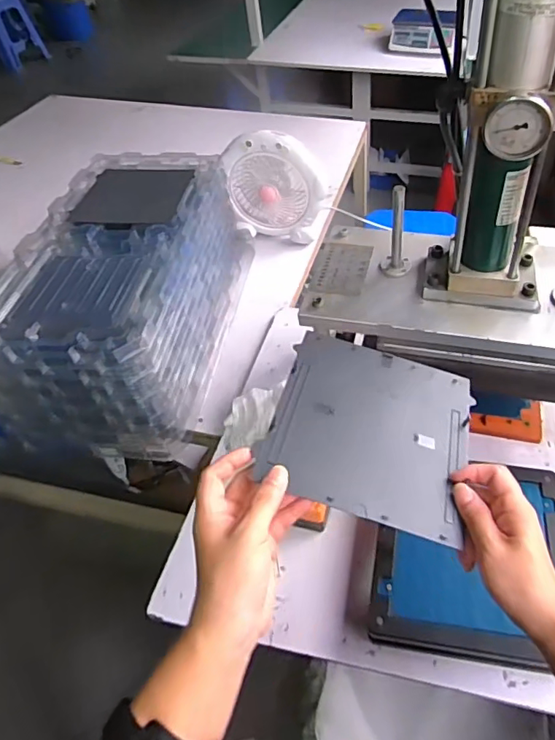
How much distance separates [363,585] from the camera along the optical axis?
67.0 centimetres

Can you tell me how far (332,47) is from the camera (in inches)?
72.52

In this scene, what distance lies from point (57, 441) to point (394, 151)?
214.4 centimetres

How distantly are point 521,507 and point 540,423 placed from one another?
42.5 centimetres

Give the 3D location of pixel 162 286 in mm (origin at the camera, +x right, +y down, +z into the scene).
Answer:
(-171, -135, 804)

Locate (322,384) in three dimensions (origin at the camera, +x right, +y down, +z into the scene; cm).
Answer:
(4.7, 1.1, 51.3)

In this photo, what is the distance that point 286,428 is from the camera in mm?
482

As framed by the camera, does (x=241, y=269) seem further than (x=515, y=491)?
Yes

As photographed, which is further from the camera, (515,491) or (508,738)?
(508,738)

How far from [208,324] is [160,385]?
19.6 cm

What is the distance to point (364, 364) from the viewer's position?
540mm

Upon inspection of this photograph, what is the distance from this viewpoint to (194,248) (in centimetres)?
90.8

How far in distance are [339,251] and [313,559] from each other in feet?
1.432

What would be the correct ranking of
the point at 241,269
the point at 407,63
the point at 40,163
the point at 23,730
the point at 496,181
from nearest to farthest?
the point at 496,181 < the point at 241,269 < the point at 23,730 < the point at 40,163 < the point at 407,63

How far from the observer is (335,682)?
0.936m

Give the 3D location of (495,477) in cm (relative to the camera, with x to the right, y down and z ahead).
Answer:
(19.2, 9.1, 44.4)

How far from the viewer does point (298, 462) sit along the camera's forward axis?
0.464 m

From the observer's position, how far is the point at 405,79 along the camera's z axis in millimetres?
1773

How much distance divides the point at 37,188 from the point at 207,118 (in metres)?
0.538

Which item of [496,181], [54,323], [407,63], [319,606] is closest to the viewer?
[496,181]

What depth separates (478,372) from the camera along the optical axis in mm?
734

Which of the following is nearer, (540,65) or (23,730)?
(540,65)

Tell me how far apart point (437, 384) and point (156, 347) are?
42.1 centimetres
